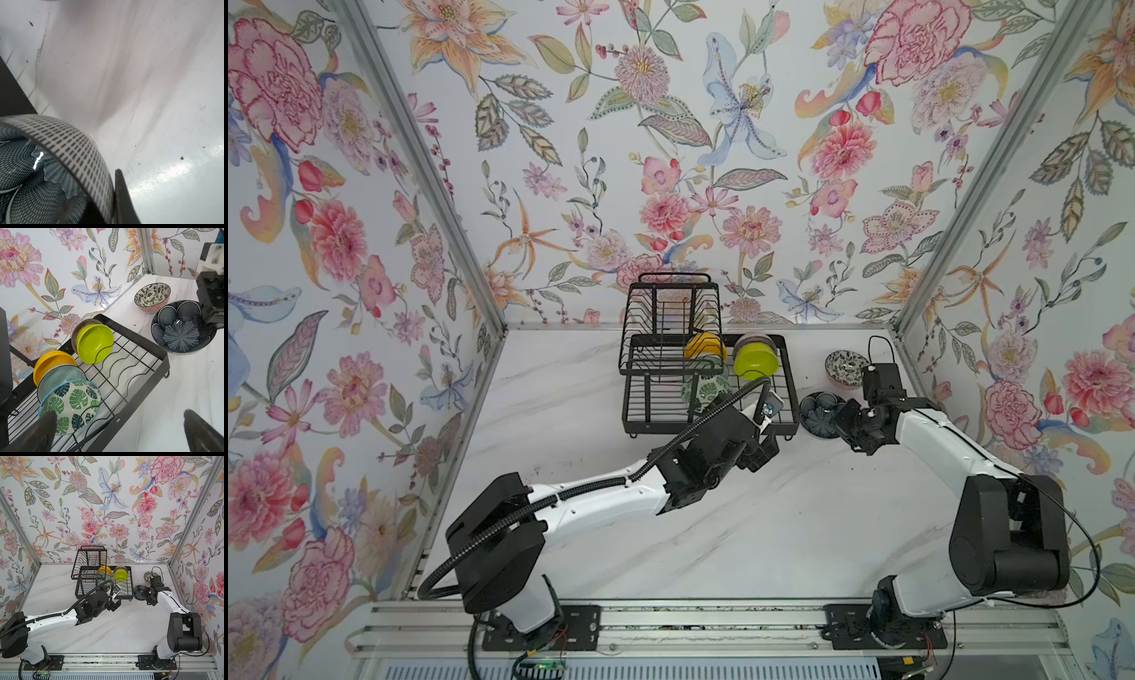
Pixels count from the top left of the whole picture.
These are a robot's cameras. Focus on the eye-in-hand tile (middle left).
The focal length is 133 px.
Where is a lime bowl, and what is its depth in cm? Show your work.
Position in the image: (95, 343)
Edge pixels: (76, 349), (113, 337)
Size in pixels = √((113 - 76)² + (349 - 337)²) = 39 px
Real size ≈ 11.1 cm
Depth = focal length × real size / size in pixels = 133 × 11.1 / 39 = 37.9 cm
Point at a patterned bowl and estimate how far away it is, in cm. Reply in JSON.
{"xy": [152, 295], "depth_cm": 48.3}
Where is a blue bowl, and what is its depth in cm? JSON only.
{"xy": [181, 332], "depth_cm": 29.1}
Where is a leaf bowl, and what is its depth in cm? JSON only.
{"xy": [72, 406], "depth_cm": 32.2}
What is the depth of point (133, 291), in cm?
59.0
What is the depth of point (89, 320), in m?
0.38
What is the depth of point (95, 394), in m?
0.31
